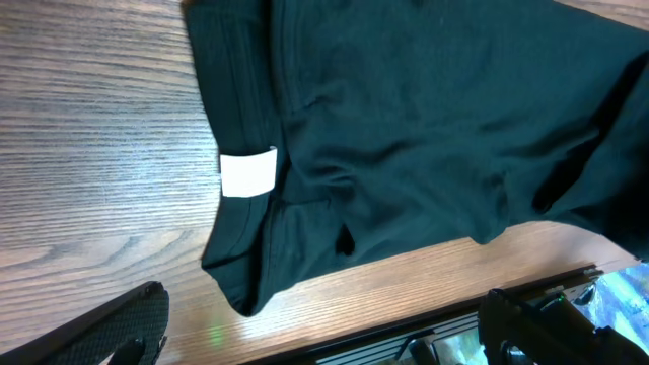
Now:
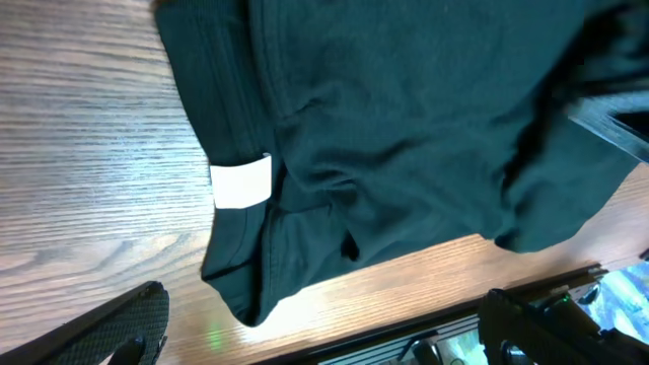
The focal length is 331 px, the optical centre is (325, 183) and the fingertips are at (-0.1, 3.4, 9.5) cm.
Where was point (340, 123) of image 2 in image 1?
[342, 122]
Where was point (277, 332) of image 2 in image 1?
[276, 328]
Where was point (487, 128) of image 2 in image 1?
[476, 134]
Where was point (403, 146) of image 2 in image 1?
[398, 147]
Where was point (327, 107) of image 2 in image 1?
[331, 105]
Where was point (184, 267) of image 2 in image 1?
[186, 262]
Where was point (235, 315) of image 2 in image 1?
[233, 307]
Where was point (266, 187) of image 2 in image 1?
[270, 178]
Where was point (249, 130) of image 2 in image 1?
[259, 123]
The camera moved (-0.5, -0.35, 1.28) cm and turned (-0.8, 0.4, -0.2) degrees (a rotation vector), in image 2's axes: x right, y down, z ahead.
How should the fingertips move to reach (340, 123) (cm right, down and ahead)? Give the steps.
Same point in image 1: (342, 122)
Lens distortion: small
With the camera's turn undone = (342, 122) rotated by (0.8, -0.4, 0.2) degrees = (340, 117)
Disparity in y = 117 - 123 = -6 px, too small to triangulate
Depth by eye ≈ 17.9 cm
Right of the camera = (x - centre x) * depth / focal length = (340 - 325) * 17.9 / 331 = 0.8 cm
Down from the camera = (y - centre y) * depth / focal length = (123 - 183) * 17.9 / 331 = -3.2 cm
From the fingertips = (right, down, depth) - fingertips = (0.8, -3.2, 17.9) - (-0.1, 3.4, 9.5) = (0.9, -6.6, 8.4) cm
Between the fingers? no
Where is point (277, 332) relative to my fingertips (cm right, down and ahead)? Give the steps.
Same point in image 1: (276, 328)
Lens distortion: small
With the camera's turn undone = (276, 328) rotated by (0.8, -0.4, 0.2) degrees = (273, 323)
Disparity in y = 323 - 332 = -9 px, too small to triangulate
Depth by eye ≈ 31.9 cm
Right of the camera = (x - centre x) * depth / focal length = (277 - 325) * 31.9 / 331 = -4.6 cm
Down from the camera = (y - centre y) * depth / focal length = (332 - 183) * 31.9 / 331 = 14.4 cm
From the fingertips = (right, down, depth) - fingertips = (-4.6, 14.4, 31.9) - (-0.1, 3.4, 9.5) = (-4.5, 11.0, 22.4) cm
Between the fingers? no
